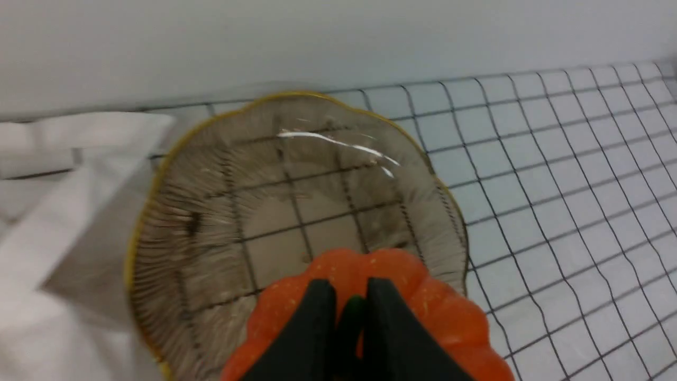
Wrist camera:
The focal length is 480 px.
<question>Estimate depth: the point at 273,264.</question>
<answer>Looks like 348mm.</answer>
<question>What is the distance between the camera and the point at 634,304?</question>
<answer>Approximately 475mm.</answer>
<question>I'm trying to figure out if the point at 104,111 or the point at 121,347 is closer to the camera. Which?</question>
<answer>The point at 121,347, by the look of it.</answer>
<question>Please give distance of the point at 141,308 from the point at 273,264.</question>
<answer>The distance is about 92mm.</answer>
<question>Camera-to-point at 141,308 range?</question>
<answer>I'd say 296mm.</answer>
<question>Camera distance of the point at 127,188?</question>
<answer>It's 319mm away.</answer>
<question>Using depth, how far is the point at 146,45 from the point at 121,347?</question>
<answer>approx 186mm</answer>
